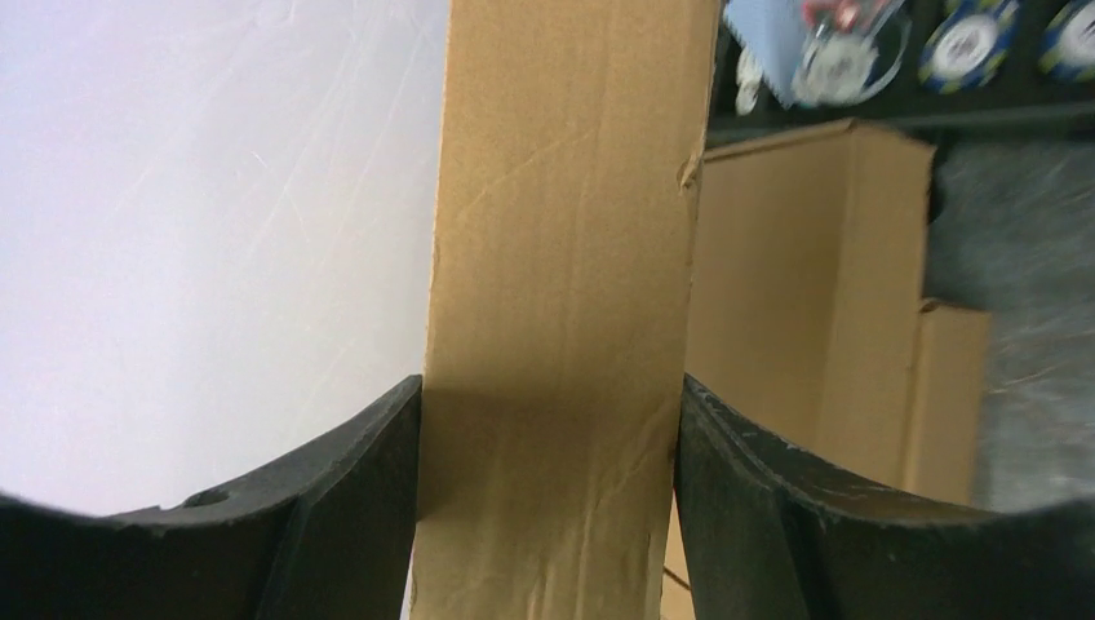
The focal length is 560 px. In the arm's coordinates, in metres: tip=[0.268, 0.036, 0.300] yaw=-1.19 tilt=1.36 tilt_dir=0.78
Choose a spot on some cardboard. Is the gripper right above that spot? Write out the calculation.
Cardboard: at (576, 76)
Spot straight below the gripper: (1036, 409)
Error right in the picture ≈ 0.047 m, ignoring height (the point only appears left of the landing spot because of the viewpoint)
Error up in the picture ≈ 0.056 m
Picture right, in the arm's axes = (cos(yaw), sin(yaw)) = (cos(-1.19), sin(-1.19)) = (0.372, -0.928)
Picture up, in the arm's axes = (-sin(yaw), cos(yaw)) = (0.928, 0.372)
Move = error right × picture right + error up × picture up = 0.047 × (0.372, -0.928) + 0.056 × (0.928, 0.372) = (0.069, -0.023) m
New position = tip + move = (0.268, 0.036) + (0.069, -0.023) = (0.337, 0.013) m
Distance to move = √(0.069² + (-0.023)²) = 0.073 m
Lined up (within 0.02 m)? 0.073 ≥ 0.02, so no
